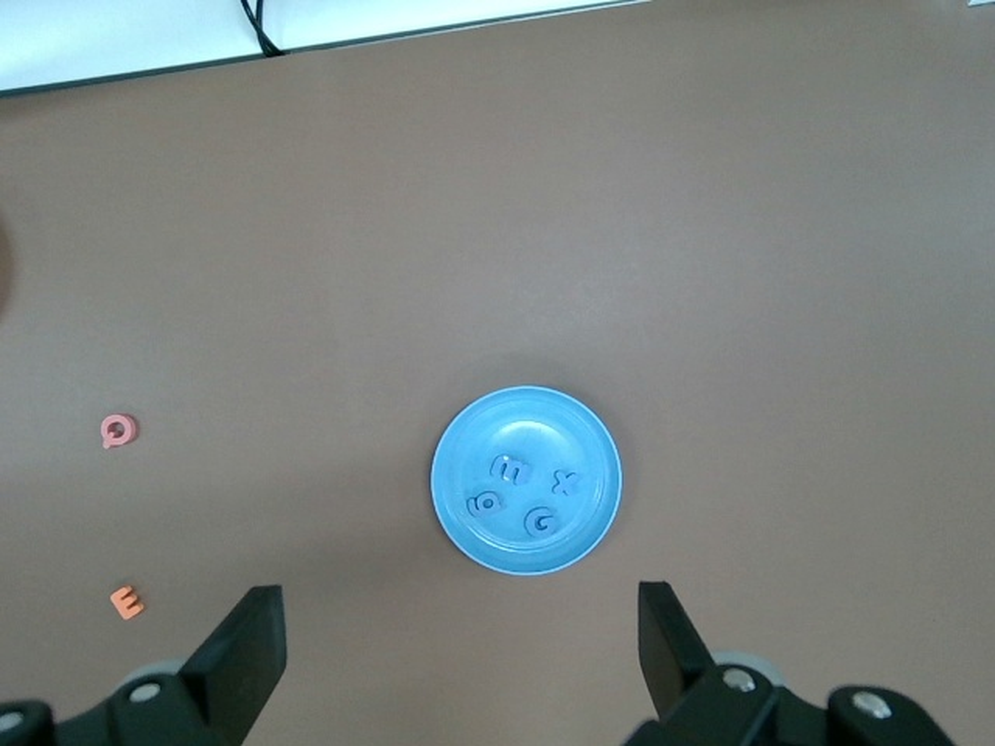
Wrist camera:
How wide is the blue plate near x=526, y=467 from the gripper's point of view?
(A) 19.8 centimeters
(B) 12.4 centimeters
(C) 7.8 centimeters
(A)
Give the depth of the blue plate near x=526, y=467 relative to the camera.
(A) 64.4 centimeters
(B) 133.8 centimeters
(A)
